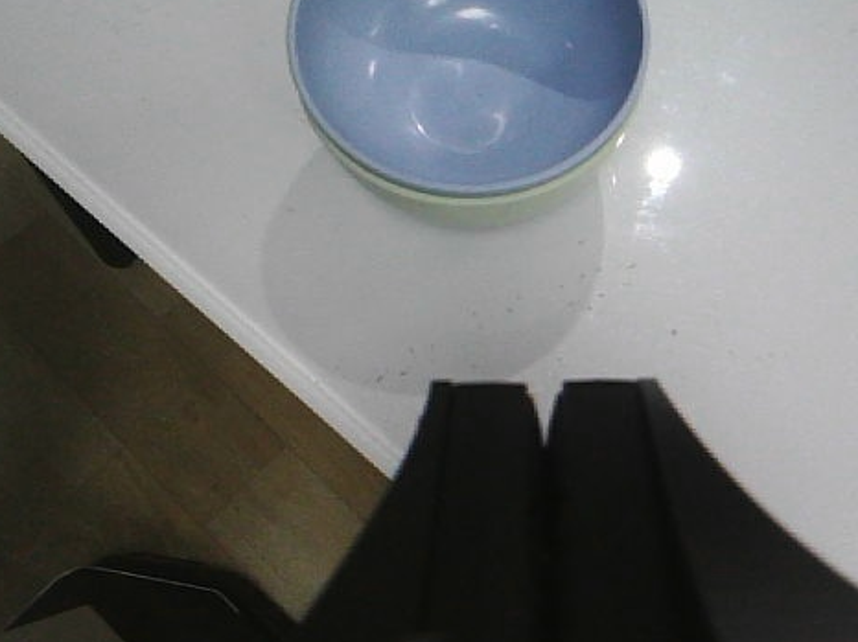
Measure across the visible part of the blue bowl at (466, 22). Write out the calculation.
Real size ≈ 13.3 cm
Opposite edges: (289, 41), (643, 41)
Size in the image = 643 - 289 = 354 px
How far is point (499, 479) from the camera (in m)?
0.091
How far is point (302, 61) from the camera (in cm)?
34.2
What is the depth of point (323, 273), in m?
0.371
